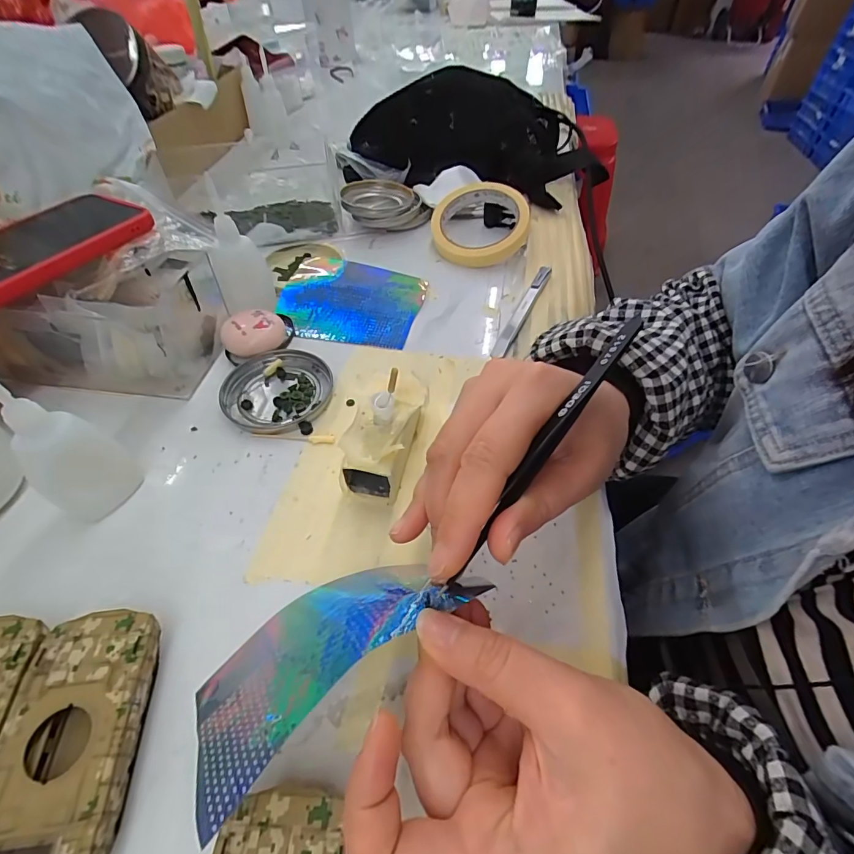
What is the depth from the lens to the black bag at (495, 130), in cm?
54.6
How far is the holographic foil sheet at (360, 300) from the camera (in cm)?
40.5
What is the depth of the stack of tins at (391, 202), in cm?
49.7
